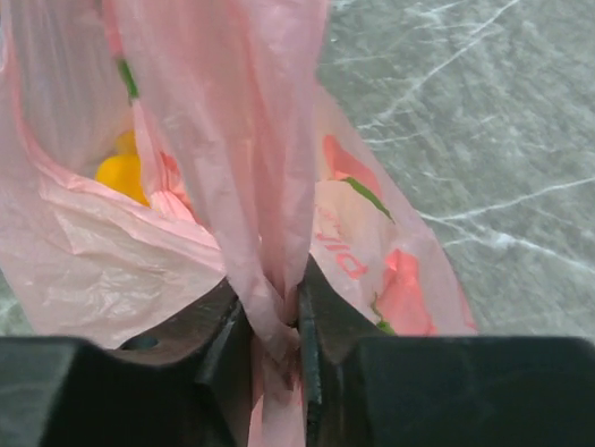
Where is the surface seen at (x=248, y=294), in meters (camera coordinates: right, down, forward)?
(-0.012, 0.017, 0.109)

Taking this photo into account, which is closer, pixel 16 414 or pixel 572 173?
pixel 16 414

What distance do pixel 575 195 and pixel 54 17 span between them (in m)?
0.38

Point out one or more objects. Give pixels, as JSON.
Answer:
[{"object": "yellow fruit", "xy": [121, 175]}]

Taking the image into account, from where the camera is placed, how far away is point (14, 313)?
14.04 inches

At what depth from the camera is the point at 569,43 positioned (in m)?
0.40

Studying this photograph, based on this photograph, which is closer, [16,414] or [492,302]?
[16,414]

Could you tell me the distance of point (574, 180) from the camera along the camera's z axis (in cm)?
36.0

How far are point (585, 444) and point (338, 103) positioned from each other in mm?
382

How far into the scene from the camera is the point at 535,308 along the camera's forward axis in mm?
335

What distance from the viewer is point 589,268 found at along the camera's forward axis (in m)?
0.34

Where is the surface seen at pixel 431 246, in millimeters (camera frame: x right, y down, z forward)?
(103, 18, 344)

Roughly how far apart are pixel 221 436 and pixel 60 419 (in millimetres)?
49

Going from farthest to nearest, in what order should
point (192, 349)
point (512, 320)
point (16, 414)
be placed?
point (512, 320), point (192, 349), point (16, 414)

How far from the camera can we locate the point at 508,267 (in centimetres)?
34.4

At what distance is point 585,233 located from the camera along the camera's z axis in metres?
0.35

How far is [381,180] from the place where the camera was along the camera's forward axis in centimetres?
36.4

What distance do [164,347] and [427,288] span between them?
26.4cm
